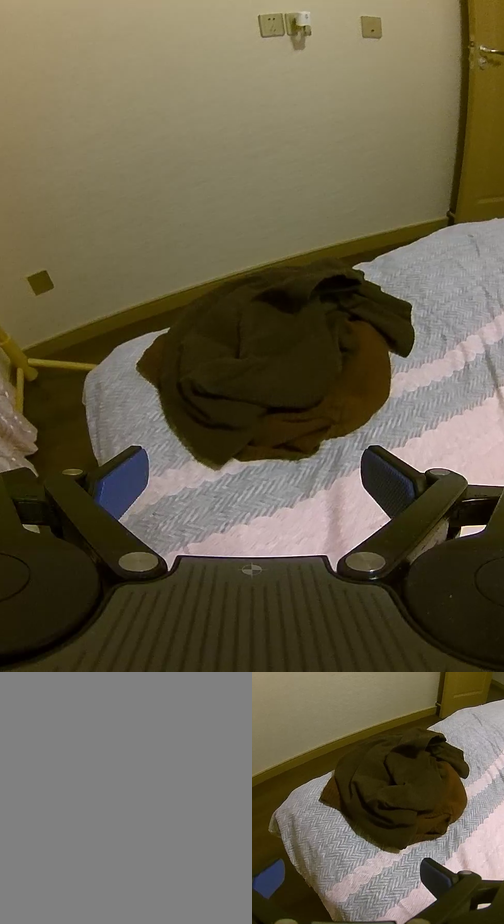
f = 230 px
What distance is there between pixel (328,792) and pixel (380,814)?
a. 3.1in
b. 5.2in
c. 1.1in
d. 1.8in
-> b.
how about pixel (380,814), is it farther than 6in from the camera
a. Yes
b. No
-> a.
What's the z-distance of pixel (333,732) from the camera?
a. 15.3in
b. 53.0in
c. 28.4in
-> b.
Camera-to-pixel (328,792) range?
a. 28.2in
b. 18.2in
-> b.
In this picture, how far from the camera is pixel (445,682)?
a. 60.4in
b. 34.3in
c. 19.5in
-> a.
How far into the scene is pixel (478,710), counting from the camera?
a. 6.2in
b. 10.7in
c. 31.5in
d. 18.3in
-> c.
